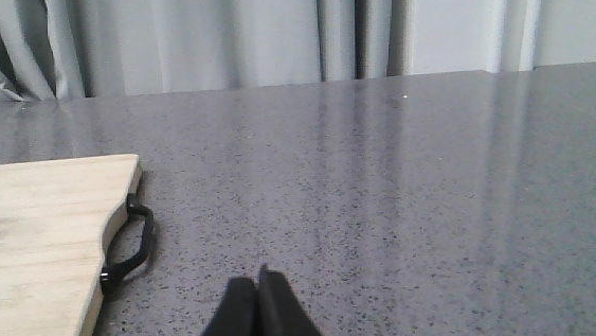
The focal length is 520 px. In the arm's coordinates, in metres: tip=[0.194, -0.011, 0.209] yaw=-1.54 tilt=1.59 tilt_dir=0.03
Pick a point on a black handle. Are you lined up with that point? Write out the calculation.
Black handle: pixel (131, 244)
Where the gripper would land if lowered straight down: below the picture
Error right in the picture: about -0.091 m
Error up in the picture: about 0.207 m
Picture right, in the arm's axes = (cos(yaw), sin(yaw)) = (cos(-1.54), sin(-1.54)) = (0.031, -1.000)
Picture up, in the arm's axes = (-sin(yaw), cos(yaw)) = (1.000, 0.031)
Move = error right * picture right + error up * picture up = -0.091 * (0.031, -1.000) + 0.207 * (1.000, 0.031) = (0.204, 0.097) m
Goal = tip + move = (0.194, -0.011) + (0.204, 0.097) = (0.398, 0.086) m
Distance to move = sqrt(0.204^2 + 0.097^2) = 0.226 m
Lined up (within 0.02 m)? 0.226 >= 0.02, so no
